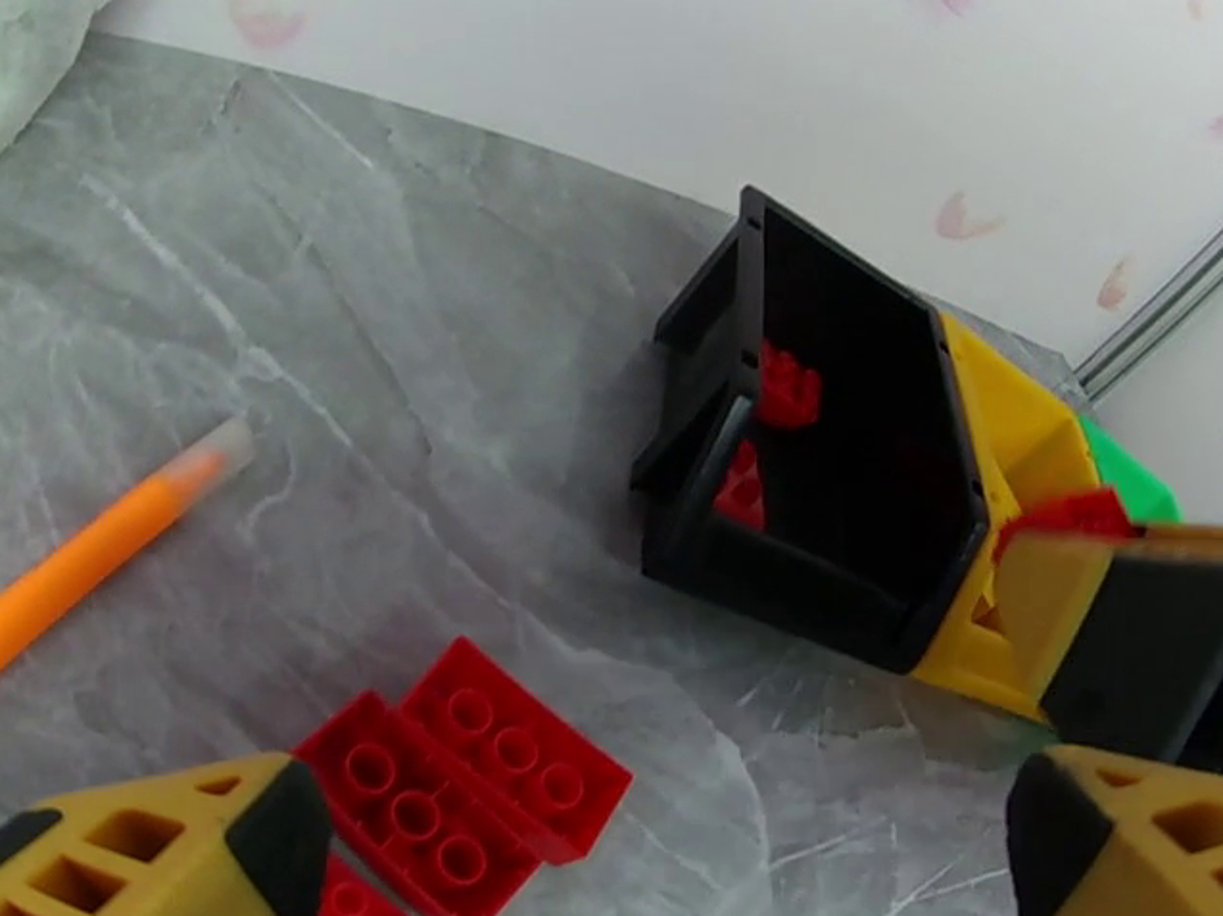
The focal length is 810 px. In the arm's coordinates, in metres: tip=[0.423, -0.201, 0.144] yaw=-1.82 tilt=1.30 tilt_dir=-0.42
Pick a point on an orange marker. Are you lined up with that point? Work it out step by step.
Orange marker: at (81, 565)
Going straight down, the gripper lands at: (424, 898)
Offset right in the image ~ -0.109 m
Offset up in the image ~ 0.059 m
Image right, in the arm's axes = (cos(yaw), sin(yaw)) = (cos(-1.82), sin(-1.82)) = (-0.247, -0.969)
Image up, in the arm's axes = (-sin(yaw), cos(yaw)) = (0.969, -0.247)
Move = offset right * image right + offset up * image up = -0.109 * (-0.247, -0.969) + 0.059 * (0.969, -0.247) = (0.084, 0.091) m
Goal = tip + move = (0.423, -0.201) + (0.084, 0.091) = (0.507, -0.110) m
Length of the move = sqrt(0.084**2 + 0.091**2) = 0.124 m
Lined up (within 0.02 m)? 0.124 >= 0.02, so no
